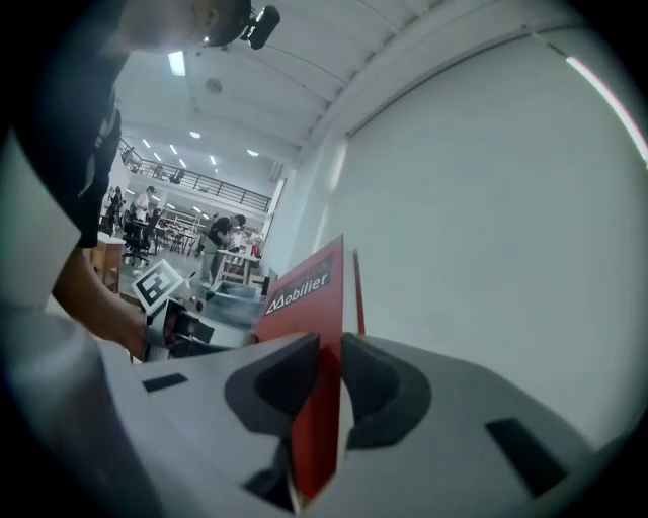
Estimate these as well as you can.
(1) Report the depth difference of the spot at x=266, y=229 with respect to the spot at x=308, y=223.
Solution: ~4.7 m
(2) I'd like the distance from the camera to the spot at x=200, y=277.
Solution: ~2.1 m
(3) What's the depth to the spot at x=362, y=341?
Solution: ~0.1 m
(4) What's the z-distance of the spot at x=452, y=188 from the camera?
Solution: ~0.4 m
(5) For this image, determine the depth of the spot at x=472, y=261.
Solution: ~0.3 m
(6) Say how far the spot at x=452, y=188 is from the spot at x=200, y=277.
Solution: ~3.2 m
(7) I'd like the distance from the camera to the spot at x=310, y=159.
Solution: ~1.6 m
